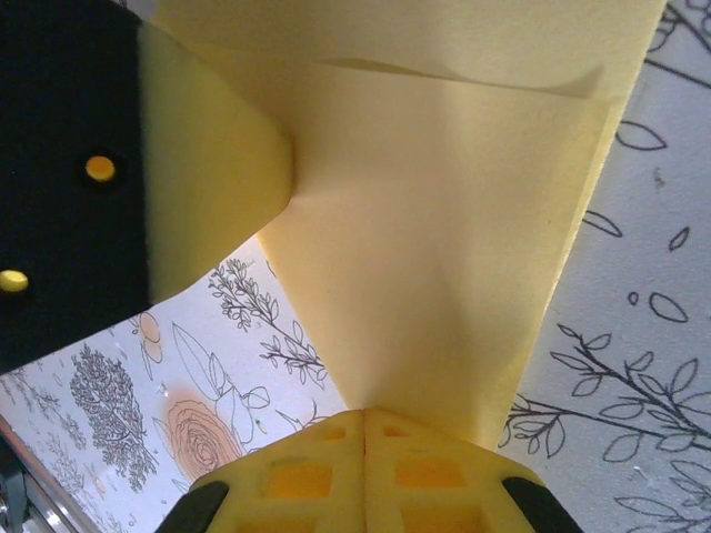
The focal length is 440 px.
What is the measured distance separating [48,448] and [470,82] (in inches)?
10.71

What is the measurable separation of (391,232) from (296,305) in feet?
0.104

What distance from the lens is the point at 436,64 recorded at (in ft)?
0.222

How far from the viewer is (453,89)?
0.067m

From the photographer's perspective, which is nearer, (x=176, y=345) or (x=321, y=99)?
(x=321, y=99)

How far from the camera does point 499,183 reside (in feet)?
0.219

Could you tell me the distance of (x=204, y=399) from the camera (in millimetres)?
130

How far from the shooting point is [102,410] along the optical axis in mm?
174

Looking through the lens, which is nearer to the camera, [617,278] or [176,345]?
[617,278]

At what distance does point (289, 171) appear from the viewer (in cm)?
8.5

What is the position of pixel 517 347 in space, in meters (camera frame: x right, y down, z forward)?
(0.026, 0.013, 0.072)

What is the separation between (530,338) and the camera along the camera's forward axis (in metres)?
0.070

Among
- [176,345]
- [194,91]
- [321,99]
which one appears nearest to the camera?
[194,91]

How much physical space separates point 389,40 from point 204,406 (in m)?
0.112

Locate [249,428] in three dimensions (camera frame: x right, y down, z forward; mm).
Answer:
(-30, 45, 120)

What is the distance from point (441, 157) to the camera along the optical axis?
0.071 metres

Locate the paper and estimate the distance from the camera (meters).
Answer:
(444, 244), 0.074 meters

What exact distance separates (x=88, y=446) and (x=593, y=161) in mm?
226
